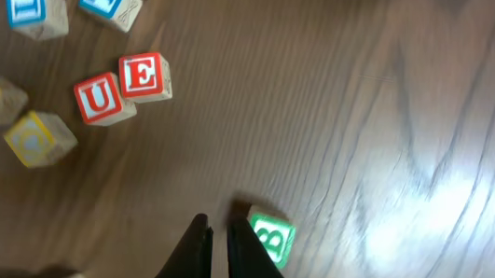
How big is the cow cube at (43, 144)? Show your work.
Physical size: about 4.3 cm
Endpoints: (23, 118), (57, 161)
Apparent size = sqrt((57 - 23)^2 + (161 - 118)^2) = 55 px
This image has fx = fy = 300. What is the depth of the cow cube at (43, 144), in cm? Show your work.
Depth = focal length * physical size / apparent size = 300 * 4.3 / 55 = 23.5 cm
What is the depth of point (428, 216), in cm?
22.0
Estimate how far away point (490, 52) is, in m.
0.22
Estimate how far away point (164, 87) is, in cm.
21.5
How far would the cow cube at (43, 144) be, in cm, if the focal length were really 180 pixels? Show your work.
Depth = focal length * physical size / apparent size = 180 * 4.3 / 55 = 14.1 cm
